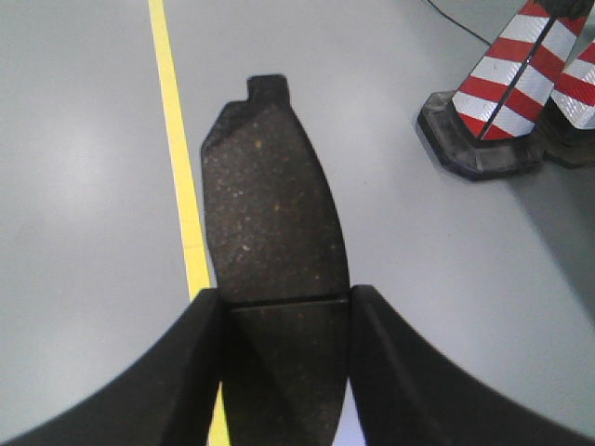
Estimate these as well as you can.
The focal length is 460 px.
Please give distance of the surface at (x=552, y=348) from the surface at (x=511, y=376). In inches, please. The distance is about 5.9 in.
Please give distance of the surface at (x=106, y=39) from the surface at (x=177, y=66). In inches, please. The distance is about 11.3 in.
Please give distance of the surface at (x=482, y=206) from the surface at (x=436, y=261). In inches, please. The distance is about 10.8 in.
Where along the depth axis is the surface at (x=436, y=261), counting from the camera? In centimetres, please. It's about 128.4 cm away.
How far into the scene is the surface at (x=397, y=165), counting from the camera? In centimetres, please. Estimated at 147.9 cm.
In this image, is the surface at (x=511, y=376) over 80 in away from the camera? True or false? False.
